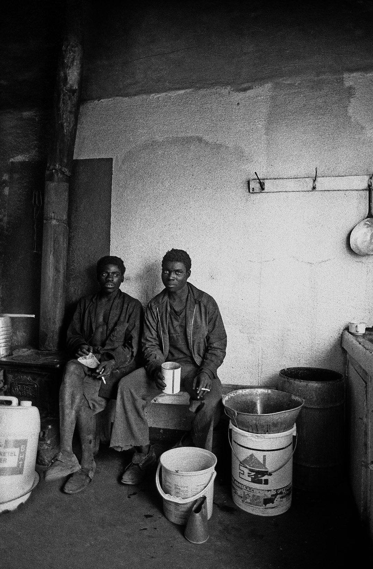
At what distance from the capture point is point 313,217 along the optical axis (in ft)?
11.6

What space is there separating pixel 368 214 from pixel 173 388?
7.29 feet

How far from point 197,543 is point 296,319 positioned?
78.0 inches

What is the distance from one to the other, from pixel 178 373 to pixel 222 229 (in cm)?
150

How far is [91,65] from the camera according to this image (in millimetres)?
3941

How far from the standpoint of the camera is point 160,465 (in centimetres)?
270

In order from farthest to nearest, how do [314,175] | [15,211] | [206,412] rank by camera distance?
[15,211]
[314,175]
[206,412]

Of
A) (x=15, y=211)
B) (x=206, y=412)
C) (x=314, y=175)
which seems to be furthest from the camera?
(x=15, y=211)

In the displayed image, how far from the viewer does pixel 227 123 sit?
3740 mm

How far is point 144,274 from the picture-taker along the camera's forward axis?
3912 millimetres

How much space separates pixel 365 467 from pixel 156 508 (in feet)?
4.66

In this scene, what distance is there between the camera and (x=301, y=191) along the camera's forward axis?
3.57 meters

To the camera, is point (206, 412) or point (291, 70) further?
point (291, 70)

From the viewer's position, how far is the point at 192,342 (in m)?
3.40

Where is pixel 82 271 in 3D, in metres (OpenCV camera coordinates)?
(-1.07, -0.14, 4.03)

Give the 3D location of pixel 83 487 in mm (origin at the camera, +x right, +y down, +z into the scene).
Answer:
(-767, 1516, 2920)

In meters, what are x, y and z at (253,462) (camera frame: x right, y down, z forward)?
(0.45, 1.19, 2.63)

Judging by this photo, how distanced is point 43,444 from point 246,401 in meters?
1.75

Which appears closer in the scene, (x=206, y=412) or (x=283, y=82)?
(x=206, y=412)

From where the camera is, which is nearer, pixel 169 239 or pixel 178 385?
pixel 178 385

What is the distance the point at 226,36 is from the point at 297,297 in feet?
8.23

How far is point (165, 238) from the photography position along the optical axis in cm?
385

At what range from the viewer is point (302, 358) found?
11.7 feet
